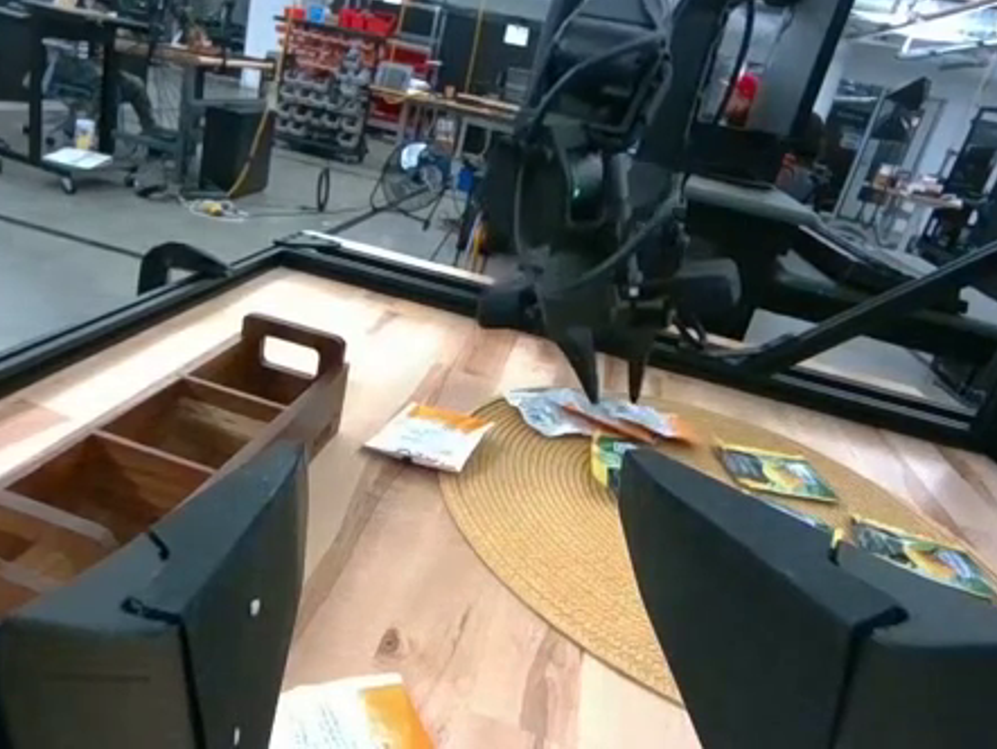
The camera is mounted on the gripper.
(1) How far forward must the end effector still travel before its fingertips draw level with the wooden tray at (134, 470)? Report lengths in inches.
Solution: approximately 8.9 in
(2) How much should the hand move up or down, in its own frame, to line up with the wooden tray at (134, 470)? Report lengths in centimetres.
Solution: 12.7 cm down
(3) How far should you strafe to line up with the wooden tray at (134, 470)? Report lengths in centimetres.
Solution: 14.9 cm to the left
